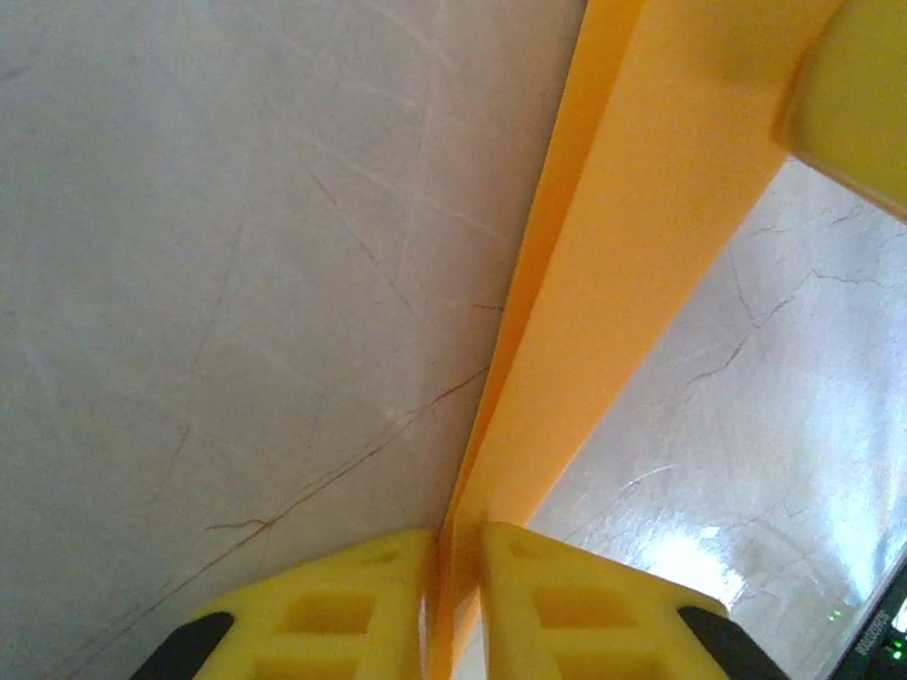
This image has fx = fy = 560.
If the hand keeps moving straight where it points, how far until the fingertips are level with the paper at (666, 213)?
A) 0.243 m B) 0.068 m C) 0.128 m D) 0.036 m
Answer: D)
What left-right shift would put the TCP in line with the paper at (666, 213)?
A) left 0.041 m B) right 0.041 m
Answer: B)
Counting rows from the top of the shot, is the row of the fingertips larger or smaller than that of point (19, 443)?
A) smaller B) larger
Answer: B)
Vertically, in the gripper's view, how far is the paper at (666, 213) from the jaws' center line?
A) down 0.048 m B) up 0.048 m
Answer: B)
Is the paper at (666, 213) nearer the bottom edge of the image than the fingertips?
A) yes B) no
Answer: B)
